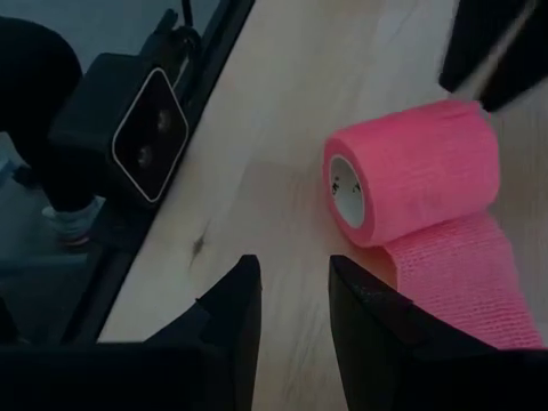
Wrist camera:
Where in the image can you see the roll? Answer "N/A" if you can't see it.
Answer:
(411,171)
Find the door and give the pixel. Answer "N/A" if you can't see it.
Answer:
N/A
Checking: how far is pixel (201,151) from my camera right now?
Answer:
17.9 cm
